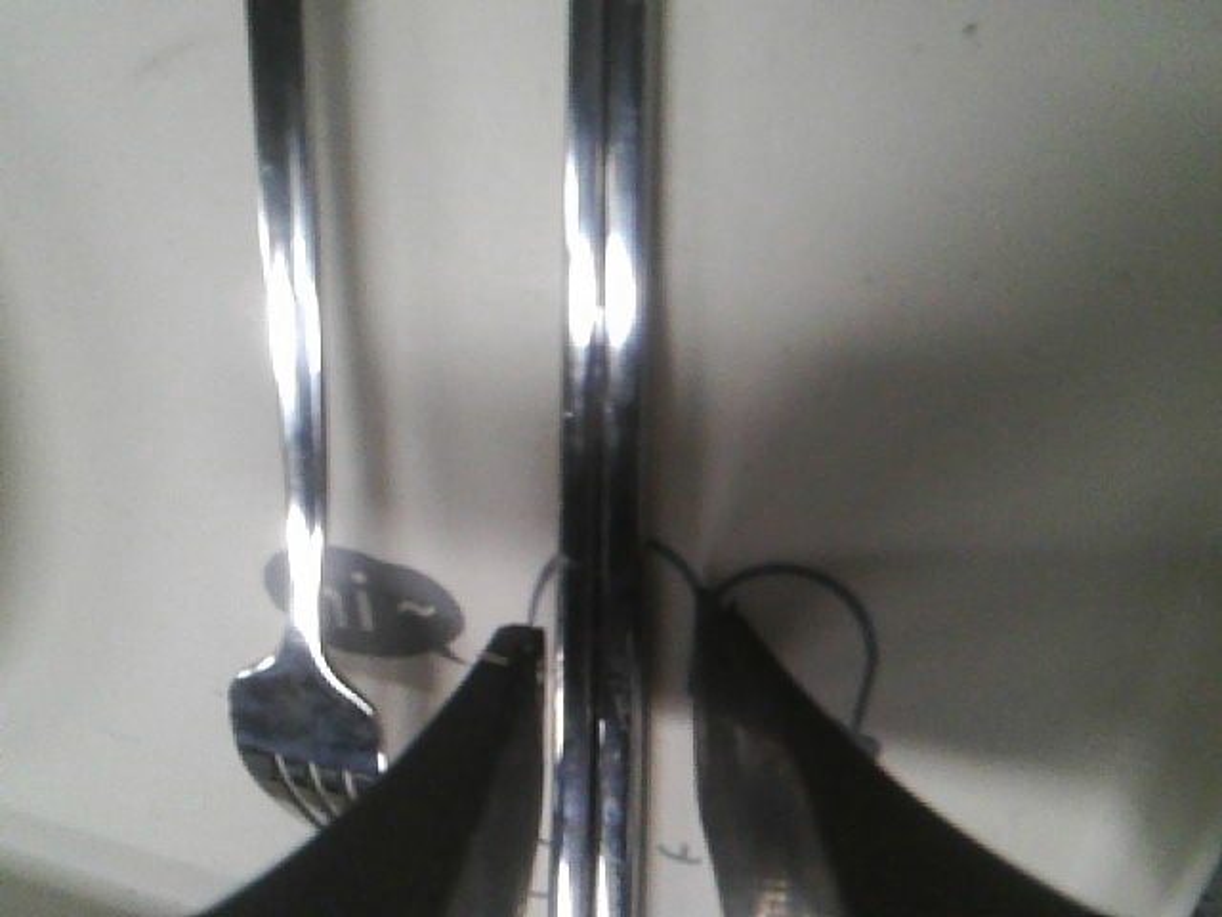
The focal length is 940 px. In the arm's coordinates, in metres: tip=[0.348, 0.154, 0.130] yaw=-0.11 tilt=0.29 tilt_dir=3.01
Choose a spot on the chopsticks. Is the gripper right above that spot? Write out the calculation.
Chopsticks: at (604, 459)
Spot straight below the gripper: (652, 642)
Offset right in the picture ≈ -0.006 m
Offset up in the picture ≈ 0.026 m
Picture right, in the arm's axes = (cos(yaw), sin(yaw)) = (cos(-0.11), sin(-0.11)) = (0.994, -0.110)
Picture up, in the arm's axes = (-sin(yaw), cos(yaw)) = (0.110, 0.994)
Move = offset right × picture right + offset up × picture up = -0.006 × (0.994, -0.110) + 0.026 × (0.110, 0.994) = (-0.003, 0.027) m
New position = tip + move = (0.348, 0.154) + (-0.003, 0.027) = (0.345, 0.181) m
Length of the move = √((-0.003)² + 0.027²) = 0.027 m
Lined up (within 0.02 m)? 0.027 ≥ 0.02, so no
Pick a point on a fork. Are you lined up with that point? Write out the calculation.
Fork: at (294, 495)
Spot straight below the gripper: (652, 642)
Offset right in the picture ≈ -0.049 m
Offset up in the picture ≈ 0.019 m
Picture right, in the arm's axes = (cos(yaw), sin(yaw)) = (cos(-0.11), sin(-0.11)) = (0.994, -0.110)
Picture up, in the arm's axes = (-sin(yaw), cos(yaw)) = (0.110, 0.994)
Move = offset right × picture right + offset up × picture up = -0.049 × (0.994, -0.110) + 0.019 × (0.110, 0.994) = (-0.047, 0.024) m
New position = tip + move = (0.348, 0.154) + (-0.047, 0.024) = (0.301, 0.178) m
Length of the move = √((-0.047)² + 0.024²) = 0.053 m
Lined up (within 0.02 m)? 0.053 ≥ 0.02, so no
